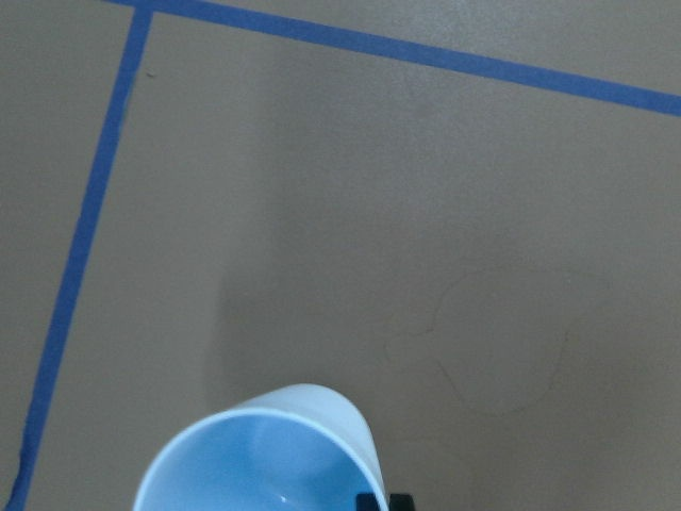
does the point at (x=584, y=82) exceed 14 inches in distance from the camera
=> nope
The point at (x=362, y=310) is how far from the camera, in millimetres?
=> 234 millimetres
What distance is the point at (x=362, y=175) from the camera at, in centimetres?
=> 24.0 centimetres
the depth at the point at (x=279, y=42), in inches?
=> 9.7 inches
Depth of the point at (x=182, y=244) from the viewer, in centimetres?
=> 23.9 centimetres
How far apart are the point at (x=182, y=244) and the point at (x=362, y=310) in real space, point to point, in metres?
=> 0.093 metres
